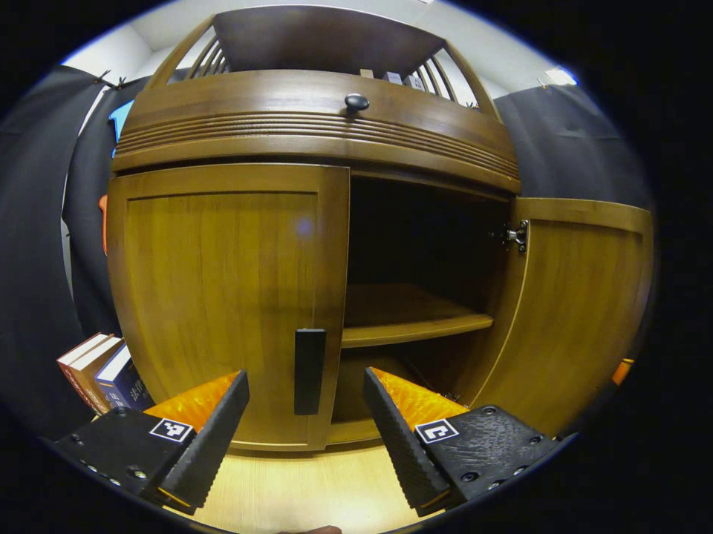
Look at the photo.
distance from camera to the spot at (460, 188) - 26.5 cm
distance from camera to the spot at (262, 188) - 19.5 cm
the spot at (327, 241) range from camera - 22.9 cm
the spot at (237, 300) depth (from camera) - 21.4 cm
